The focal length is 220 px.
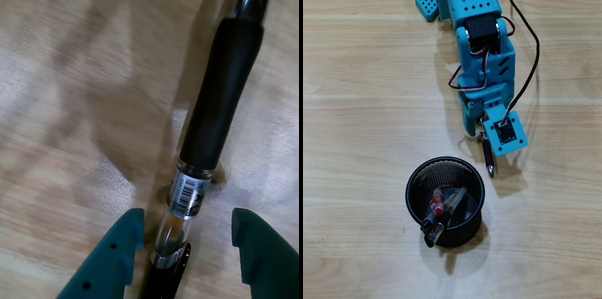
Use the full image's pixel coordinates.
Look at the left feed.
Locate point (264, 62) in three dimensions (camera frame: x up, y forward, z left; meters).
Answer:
(0.043, 0.116, -0.057)

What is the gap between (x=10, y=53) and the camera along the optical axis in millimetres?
115

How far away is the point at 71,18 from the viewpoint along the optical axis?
0.11 metres

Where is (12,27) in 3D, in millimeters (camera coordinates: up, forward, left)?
(64, 112, 71)

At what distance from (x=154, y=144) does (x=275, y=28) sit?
8.2 centimetres

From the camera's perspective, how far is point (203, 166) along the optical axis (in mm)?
109

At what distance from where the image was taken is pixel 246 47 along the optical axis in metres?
0.10

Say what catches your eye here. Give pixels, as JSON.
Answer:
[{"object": "wooden table", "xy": [26, 124]}, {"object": "pen", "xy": [212, 119]}, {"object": "barcode label", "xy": [187, 195]}]

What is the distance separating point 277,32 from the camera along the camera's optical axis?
11.4 cm

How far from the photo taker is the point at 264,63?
117 mm

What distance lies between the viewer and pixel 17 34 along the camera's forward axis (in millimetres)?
113

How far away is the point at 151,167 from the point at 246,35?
0.254 ft

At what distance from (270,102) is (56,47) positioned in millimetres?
116

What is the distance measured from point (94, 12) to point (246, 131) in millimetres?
100

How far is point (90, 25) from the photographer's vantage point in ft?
0.37
